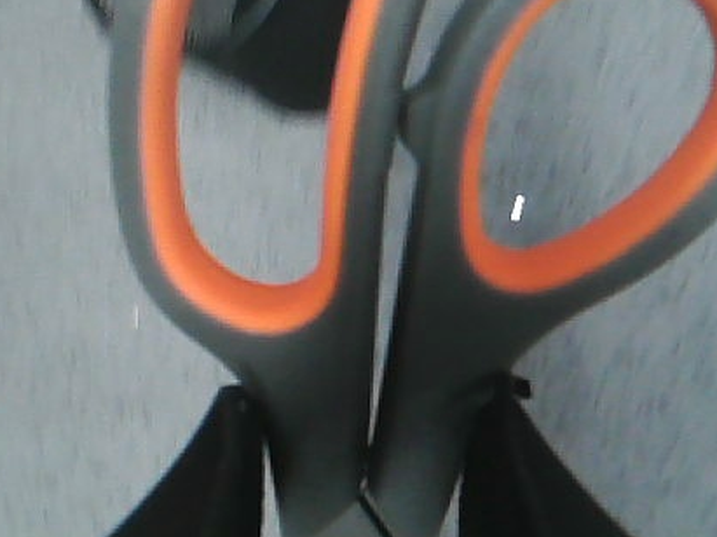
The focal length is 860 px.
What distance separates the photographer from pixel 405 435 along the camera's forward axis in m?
0.111

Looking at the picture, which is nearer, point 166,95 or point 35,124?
point 166,95

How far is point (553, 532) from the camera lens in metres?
0.081

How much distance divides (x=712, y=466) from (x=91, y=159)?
28.9 cm

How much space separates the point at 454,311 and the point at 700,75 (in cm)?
23.7

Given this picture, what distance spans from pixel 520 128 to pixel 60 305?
0.734 ft

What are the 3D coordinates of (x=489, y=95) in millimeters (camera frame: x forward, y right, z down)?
(94, 14, -19)

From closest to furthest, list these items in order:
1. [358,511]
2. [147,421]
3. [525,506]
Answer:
1. [525,506]
2. [358,511]
3. [147,421]

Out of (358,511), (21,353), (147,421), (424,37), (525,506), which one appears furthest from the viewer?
(21,353)

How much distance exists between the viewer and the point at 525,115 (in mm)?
323

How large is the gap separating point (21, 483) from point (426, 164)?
0.359 metres

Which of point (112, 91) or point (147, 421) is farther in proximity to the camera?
point (147, 421)

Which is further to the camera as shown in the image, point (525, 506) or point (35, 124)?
point (35, 124)

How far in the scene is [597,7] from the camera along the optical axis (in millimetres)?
315

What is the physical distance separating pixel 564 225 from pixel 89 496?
0.234 meters

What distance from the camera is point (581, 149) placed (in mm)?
314

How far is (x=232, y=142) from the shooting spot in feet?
1.219

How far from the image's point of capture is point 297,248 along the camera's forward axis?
1.168ft

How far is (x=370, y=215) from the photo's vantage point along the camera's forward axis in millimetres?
101

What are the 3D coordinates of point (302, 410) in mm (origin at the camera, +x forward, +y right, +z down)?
(108, -7, 18)

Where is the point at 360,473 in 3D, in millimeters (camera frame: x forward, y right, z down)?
(115, 0, 27)

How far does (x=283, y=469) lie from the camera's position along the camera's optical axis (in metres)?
0.113

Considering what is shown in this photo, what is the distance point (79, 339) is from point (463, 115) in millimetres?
335
